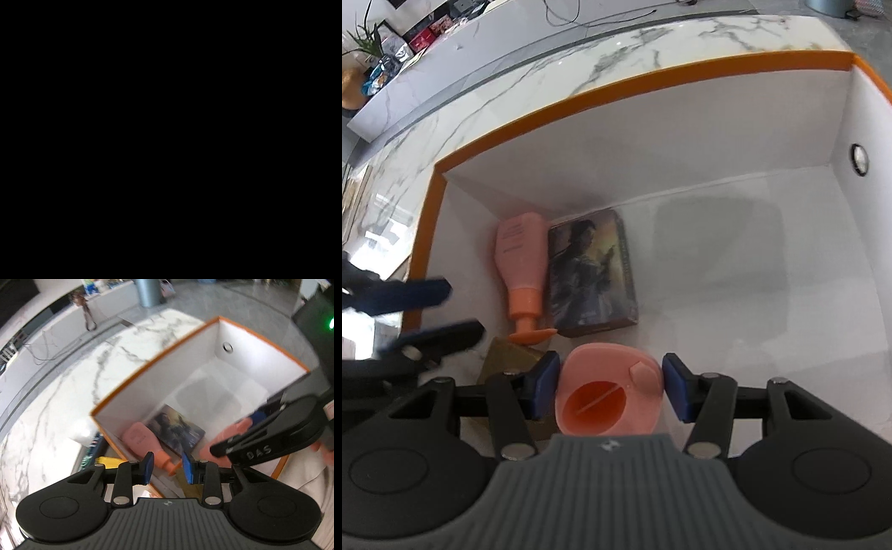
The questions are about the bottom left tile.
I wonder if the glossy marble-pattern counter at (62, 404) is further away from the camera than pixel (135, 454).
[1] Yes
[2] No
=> 1
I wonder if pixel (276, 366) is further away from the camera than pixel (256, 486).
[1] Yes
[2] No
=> 1
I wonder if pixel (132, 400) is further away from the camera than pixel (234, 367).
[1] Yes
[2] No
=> 2
